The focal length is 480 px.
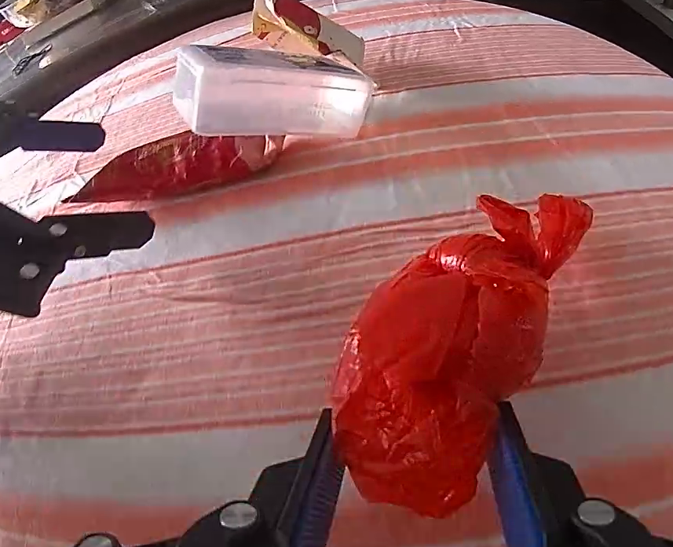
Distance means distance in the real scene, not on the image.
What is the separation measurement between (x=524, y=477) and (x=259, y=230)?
6.52 inches

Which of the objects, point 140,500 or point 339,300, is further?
point 339,300

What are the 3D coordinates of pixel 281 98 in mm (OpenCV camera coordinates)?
(-27, -80, 212)

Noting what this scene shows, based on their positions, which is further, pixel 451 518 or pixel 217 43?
pixel 217 43

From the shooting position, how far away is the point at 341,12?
0.382 meters

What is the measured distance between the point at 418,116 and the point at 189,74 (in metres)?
0.121

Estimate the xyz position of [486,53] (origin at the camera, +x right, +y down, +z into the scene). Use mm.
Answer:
(93, -146, 283)

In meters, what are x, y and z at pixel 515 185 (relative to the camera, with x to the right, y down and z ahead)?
(0.077, -0.040, 0.200)

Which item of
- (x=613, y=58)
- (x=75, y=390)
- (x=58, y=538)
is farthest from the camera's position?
(x=613, y=58)

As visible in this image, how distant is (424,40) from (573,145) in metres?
0.154

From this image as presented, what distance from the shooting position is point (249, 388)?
6.58 inches

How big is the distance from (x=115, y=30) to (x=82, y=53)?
0.154ft

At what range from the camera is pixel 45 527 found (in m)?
0.148

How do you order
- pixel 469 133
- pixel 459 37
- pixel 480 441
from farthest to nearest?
1. pixel 459 37
2. pixel 469 133
3. pixel 480 441

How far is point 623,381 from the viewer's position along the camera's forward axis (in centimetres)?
13.3

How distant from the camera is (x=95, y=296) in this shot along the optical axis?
0.724 ft

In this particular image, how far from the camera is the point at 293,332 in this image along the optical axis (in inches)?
7.01

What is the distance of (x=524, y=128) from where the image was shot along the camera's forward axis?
224 millimetres

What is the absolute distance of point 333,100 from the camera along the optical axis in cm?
22.4

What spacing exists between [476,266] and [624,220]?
0.103 metres

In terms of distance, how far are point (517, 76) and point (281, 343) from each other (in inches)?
8.23

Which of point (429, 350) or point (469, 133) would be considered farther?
point (469, 133)

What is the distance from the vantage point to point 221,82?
0.644 feet
